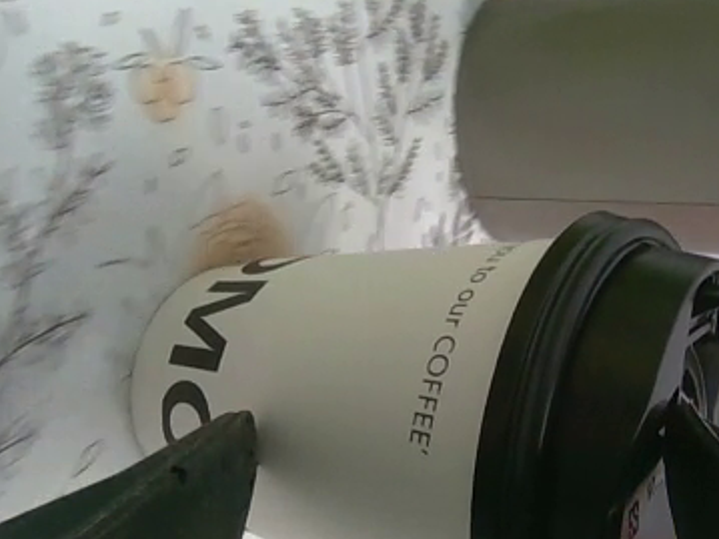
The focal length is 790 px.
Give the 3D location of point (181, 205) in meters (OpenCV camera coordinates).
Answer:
(-0.042, -0.015, 0.198)

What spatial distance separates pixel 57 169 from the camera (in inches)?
6.79

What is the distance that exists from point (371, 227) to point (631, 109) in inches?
3.79

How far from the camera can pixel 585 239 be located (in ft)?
0.424

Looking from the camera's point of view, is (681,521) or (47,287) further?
(47,287)

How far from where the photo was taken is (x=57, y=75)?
17.2cm

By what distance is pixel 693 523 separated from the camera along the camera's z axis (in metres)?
0.121

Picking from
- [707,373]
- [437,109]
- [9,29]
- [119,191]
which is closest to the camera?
[707,373]

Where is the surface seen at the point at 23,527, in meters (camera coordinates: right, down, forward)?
(-0.038, 0.030, 0.093)

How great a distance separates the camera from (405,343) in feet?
0.443

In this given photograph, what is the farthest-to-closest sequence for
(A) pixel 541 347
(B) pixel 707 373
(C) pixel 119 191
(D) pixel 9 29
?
(C) pixel 119 191 → (D) pixel 9 29 → (B) pixel 707 373 → (A) pixel 541 347

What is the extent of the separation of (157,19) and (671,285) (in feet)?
0.431

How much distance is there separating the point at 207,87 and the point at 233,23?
0.063 feet

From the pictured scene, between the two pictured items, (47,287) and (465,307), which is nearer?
(465,307)

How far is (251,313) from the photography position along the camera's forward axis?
16.8 centimetres

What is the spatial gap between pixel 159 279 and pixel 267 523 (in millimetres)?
67

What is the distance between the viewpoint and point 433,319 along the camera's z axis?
0.441 ft

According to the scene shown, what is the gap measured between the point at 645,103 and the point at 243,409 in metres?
0.175

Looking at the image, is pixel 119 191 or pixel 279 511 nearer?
pixel 279 511

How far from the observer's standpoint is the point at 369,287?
0.152 meters

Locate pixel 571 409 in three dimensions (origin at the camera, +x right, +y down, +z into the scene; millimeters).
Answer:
(32, 21, 115)

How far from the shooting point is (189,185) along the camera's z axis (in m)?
0.200

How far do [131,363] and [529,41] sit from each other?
0.183m
